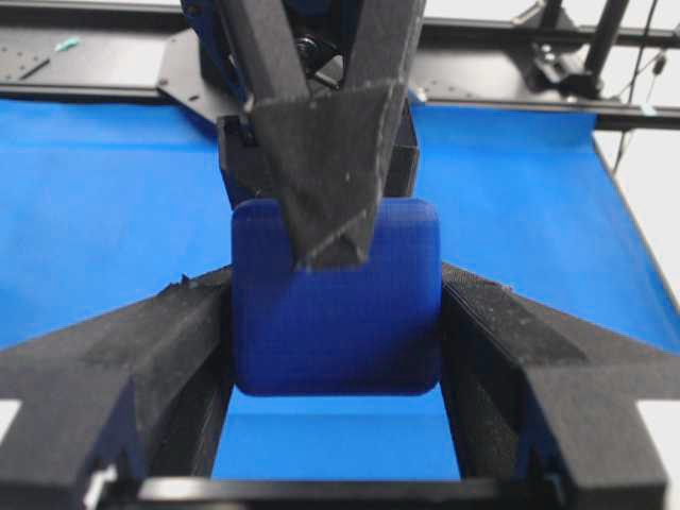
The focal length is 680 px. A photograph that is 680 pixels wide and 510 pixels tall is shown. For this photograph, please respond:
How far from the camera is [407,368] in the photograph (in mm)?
140

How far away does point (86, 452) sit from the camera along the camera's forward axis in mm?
75

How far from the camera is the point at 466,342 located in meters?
0.127

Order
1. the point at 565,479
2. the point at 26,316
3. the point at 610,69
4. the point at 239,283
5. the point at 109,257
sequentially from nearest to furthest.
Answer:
the point at 565,479 < the point at 239,283 < the point at 26,316 < the point at 109,257 < the point at 610,69

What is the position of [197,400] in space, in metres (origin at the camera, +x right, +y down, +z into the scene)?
(-0.026, 0.030, 0.134)

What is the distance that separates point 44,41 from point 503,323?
73.5cm

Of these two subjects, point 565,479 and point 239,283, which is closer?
point 565,479

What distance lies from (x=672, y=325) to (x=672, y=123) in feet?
0.906

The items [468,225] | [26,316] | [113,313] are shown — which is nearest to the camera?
[113,313]

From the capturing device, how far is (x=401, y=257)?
14.1cm

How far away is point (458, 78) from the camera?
0.732 metres

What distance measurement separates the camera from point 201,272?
1.677 ft

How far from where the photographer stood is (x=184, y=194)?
0.568 m

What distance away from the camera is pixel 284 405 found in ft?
1.440

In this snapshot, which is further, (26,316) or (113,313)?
(26,316)

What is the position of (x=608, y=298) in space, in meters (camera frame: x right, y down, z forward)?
(0.218, 0.037, 0.524)

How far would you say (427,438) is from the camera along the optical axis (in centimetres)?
43.0

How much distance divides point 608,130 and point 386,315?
2.048ft

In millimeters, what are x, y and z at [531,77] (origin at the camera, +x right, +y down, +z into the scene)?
(226, -192, 746)

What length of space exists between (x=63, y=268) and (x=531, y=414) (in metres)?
0.472

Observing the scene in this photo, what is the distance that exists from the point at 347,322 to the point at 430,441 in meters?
0.316

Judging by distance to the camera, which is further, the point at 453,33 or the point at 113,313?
the point at 453,33

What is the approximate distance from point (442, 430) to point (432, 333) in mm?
316
